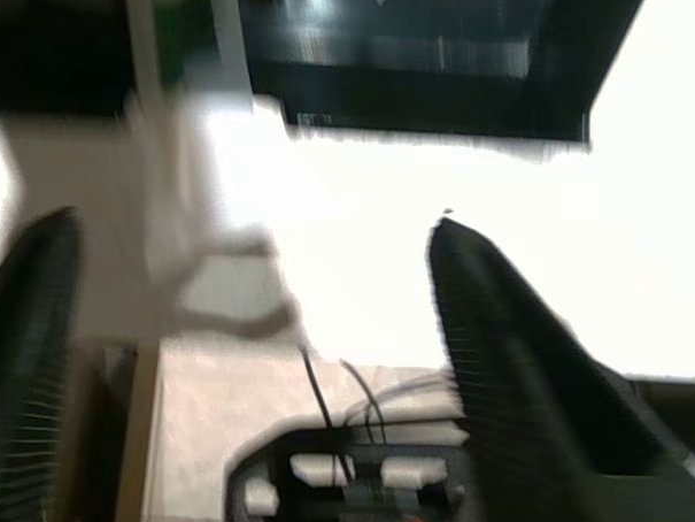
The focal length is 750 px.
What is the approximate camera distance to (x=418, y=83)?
0.763ft

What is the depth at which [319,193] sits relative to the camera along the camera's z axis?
27.3 centimetres

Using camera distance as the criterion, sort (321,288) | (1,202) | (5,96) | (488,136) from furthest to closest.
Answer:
(321,288) > (1,202) > (488,136) > (5,96)

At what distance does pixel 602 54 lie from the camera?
8.02 inches

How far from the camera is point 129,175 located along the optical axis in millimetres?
258

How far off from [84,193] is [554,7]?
0.532 feet

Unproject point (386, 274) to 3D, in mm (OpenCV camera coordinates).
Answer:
(14, 5, 301)

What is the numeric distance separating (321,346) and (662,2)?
0.565 ft

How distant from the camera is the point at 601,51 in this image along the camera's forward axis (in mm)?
204

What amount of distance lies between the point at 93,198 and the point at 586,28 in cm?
16.5

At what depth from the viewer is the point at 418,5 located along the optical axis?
0.225 m

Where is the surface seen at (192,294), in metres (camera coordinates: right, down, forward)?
(-0.063, 0.013, 0.297)

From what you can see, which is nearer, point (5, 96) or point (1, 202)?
point (5, 96)

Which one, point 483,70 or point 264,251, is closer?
point 483,70

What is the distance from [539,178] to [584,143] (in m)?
0.064

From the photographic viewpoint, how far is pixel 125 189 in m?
0.261

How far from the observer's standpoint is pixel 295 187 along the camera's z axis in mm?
271

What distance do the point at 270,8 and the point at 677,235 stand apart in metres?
0.178

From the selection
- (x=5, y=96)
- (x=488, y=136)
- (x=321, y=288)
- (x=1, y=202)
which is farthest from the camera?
(x=321, y=288)

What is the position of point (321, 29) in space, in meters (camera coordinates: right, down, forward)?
(-0.009, -0.069, 0.225)

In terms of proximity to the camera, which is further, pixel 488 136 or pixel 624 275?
pixel 624 275

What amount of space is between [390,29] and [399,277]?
107 millimetres

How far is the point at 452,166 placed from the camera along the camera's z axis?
0.274 m
